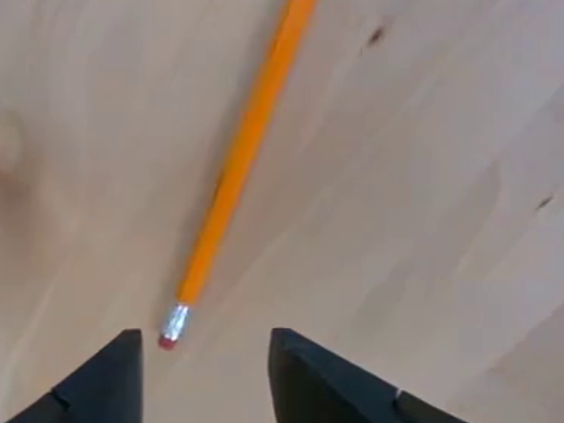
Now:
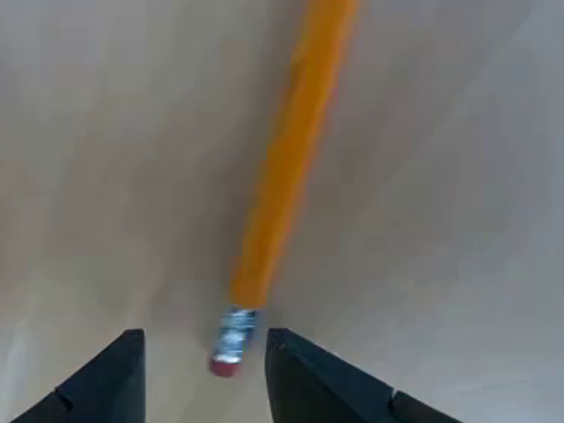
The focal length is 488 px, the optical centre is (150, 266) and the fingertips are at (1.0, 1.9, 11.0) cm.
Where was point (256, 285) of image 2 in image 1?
[194, 290]
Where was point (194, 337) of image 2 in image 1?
[150, 322]
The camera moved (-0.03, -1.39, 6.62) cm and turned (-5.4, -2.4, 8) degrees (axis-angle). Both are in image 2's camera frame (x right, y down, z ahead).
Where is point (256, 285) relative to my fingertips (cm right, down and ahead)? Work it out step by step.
Same point in image 1: (194, 290)
Lens distortion: small
With the camera's turn undone = (194, 290) rotated by (5.4, 2.4, -8) degrees = (214, 236)
Parallax in y = 236 - 285 = -49 px
Pixels from centre = 236 - 266 = -30 px
Depth = (focal length · move down - pixels from centre · move ahead) / parallax = (488 · (-1.39) - (-30) · 6.62) / (-49) = (-678.32 - (-198.6)) / (-49) = -479.72 / (-49) = 9.8 cm
Right of the camera = (x - centre x) · depth / focal length = (256 - 150) · 9.8 / 488 = 2.1 cm
Down from the camera = (y - centre y) · depth / focal length = (285 - 266) · 9.8 / 488 = 0.4 cm
Offset = (right, down, depth) - fingertips = (2.1, 0.4, 9.8) - (1.0, 1.9, 11.0) = (1.1, -1.5, -1.2) cm
Between the fingers? no
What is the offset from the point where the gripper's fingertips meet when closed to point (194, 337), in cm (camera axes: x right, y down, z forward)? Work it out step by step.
Same point in image 1: (150, 322)
Lens distortion: small
With the camera's turn undone = (150, 322) rotated by (5.4, 2.4, -8) degrees = (175, 274)
Parallax in y = 274 - 337 = -63 px
Pixels from centre = 274 - 266 = 8 px
Depth = (focal length · move down - pixels from centre · move ahead) / parallax = (488 · (-1.39) - 8 · 6.62) / (-63) = (-678.32 - 52.96) / (-63) = -731.28 / (-63) = 11.6 cm
Right of the camera = (x - centre x) · depth / focal length = (194 - 150) · 11.6 / 488 = 1.0 cm
Down from the camera = (y - centre y) · depth / focal length = (337 - 266) · 11.6 / 488 = 1.7 cm
Offset = (right, down, depth) - fingertips = (1.0, 1.7, 11.6) - (1.0, 1.9, 11.0) = (0.0, -0.2, 0.6) cm
Between the fingers? maybe
